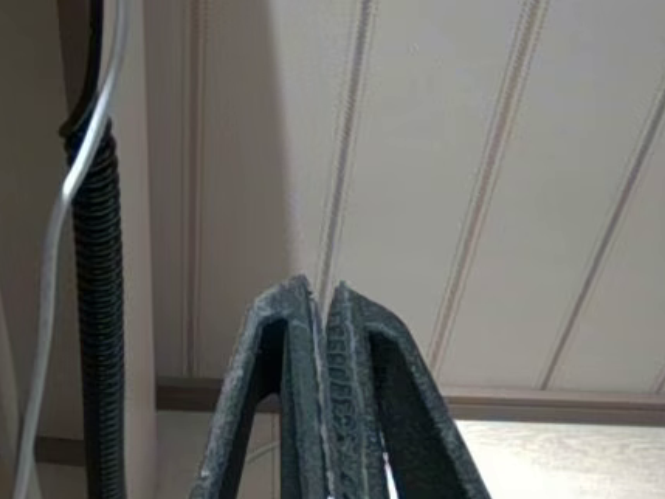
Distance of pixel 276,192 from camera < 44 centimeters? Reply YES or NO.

NO

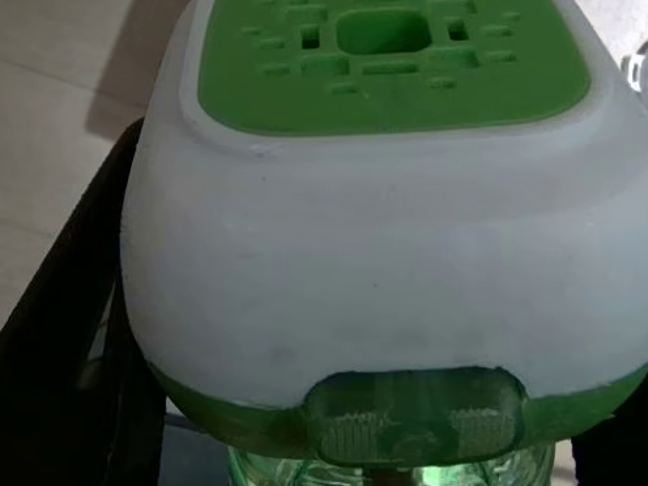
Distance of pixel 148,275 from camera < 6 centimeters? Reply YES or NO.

NO

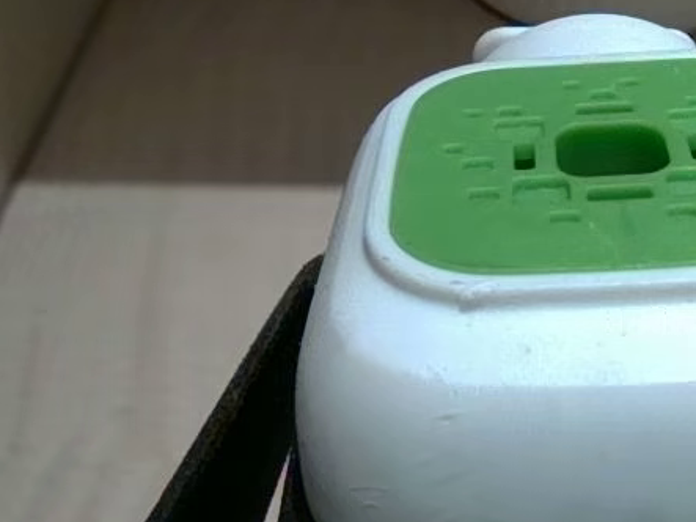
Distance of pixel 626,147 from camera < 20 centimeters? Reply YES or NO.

YES

